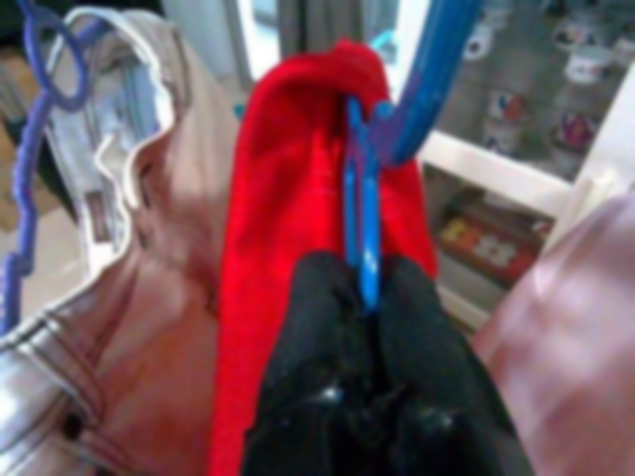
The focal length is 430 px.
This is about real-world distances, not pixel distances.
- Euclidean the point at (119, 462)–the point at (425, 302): 15.7 centimetres
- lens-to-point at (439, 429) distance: 5.6 centimetres
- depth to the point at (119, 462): 17.1 centimetres
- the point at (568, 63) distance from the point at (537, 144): 12.6 centimetres
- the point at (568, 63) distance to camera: 57.6 centimetres
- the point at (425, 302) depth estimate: 7.5 centimetres
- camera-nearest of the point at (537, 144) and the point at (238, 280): The point at (238, 280)
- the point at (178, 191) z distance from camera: 22.5 centimetres
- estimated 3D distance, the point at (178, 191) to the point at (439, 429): 19.7 centimetres
